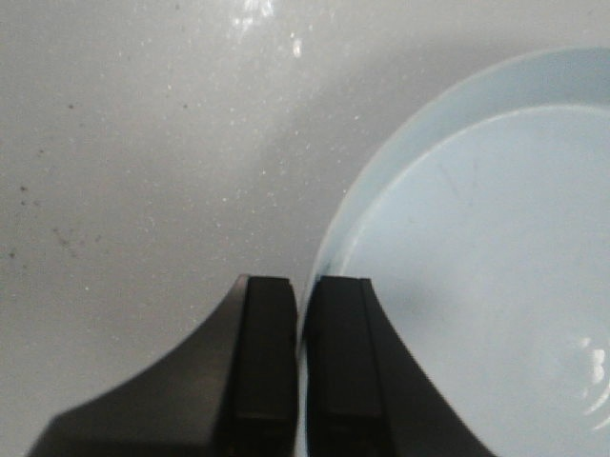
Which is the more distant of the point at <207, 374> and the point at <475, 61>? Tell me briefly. Farther: the point at <475, 61>
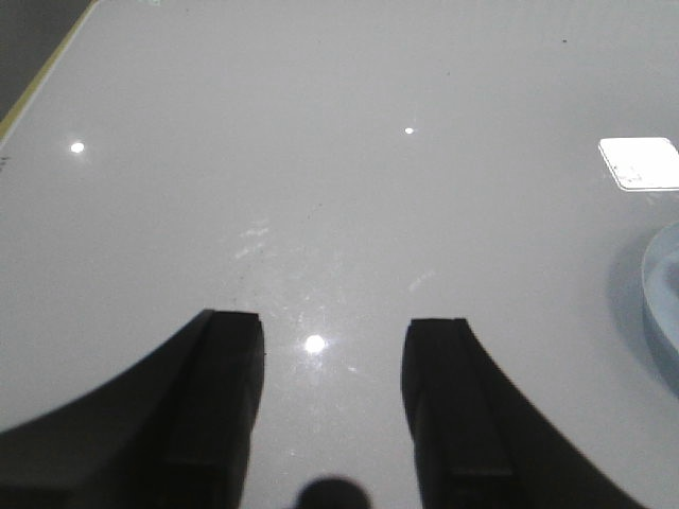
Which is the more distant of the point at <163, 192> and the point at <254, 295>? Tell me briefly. Farther: the point at <163, 192>
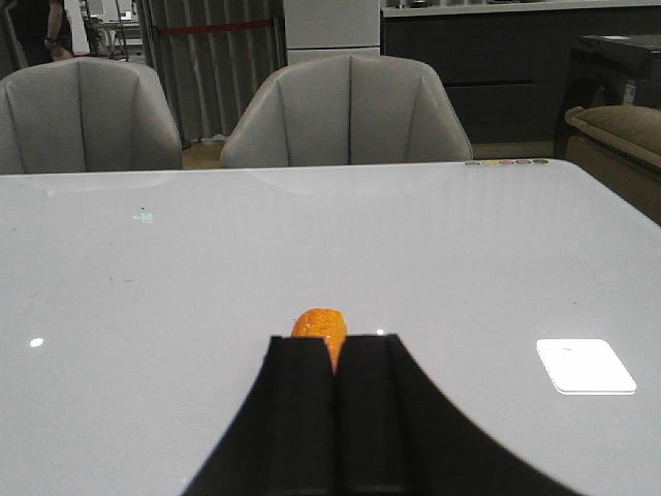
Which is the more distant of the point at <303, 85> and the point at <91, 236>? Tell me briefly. Farther: the point at <303, 85>
